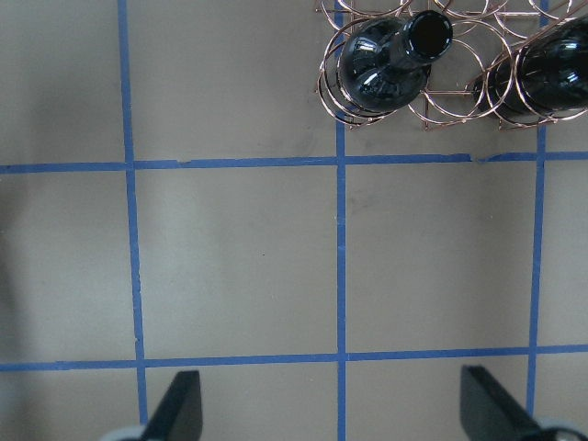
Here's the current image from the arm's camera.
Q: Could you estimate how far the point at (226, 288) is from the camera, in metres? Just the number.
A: 0.512
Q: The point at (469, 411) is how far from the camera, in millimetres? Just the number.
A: 138
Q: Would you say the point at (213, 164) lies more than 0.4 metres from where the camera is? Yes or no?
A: yes
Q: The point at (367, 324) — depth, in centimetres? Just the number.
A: 52.1
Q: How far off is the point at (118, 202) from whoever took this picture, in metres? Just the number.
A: 0.498
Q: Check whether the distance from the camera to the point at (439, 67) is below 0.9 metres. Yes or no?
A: yes
